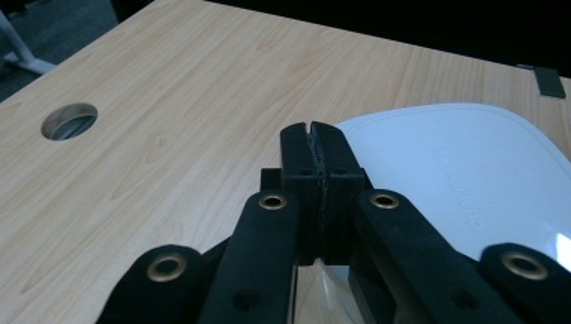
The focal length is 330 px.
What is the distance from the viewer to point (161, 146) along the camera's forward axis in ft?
0.916

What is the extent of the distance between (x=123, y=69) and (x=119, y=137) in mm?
105

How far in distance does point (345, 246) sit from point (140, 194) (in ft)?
0.678

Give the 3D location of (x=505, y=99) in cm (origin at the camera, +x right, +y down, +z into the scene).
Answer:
(20.8, -5.9, 30.5)

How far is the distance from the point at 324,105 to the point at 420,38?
33.2 centimetres

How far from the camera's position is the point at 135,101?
31.8cm

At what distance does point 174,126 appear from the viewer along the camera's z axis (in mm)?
294

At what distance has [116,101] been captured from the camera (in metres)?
0.318

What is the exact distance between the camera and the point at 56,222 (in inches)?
9.26

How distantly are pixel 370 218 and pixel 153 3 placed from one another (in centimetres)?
48.9

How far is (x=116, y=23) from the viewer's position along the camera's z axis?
1.783m

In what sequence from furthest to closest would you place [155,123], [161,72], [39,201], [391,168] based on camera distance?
1. [161,72]
2. [155,123]
3. [39,201]
4. [391,168]

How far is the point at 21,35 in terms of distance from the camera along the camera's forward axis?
1743mm

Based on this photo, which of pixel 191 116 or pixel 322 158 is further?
pixel 191 116

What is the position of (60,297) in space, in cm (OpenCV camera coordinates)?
(-14.0, 8.4, 20.2)

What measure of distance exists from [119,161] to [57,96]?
0.125m

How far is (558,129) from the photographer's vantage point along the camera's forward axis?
10.98 inches

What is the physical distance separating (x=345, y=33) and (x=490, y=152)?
320 mm

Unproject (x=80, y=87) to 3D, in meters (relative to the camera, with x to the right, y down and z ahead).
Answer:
(-0.213, -0.077, 0.333)

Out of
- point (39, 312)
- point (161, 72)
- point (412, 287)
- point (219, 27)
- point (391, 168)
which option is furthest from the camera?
point (219, 27)

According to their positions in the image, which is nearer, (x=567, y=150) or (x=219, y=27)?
(x=567, y=150)

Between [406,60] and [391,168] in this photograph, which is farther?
[406,60]

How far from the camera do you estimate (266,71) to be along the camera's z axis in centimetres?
34.2
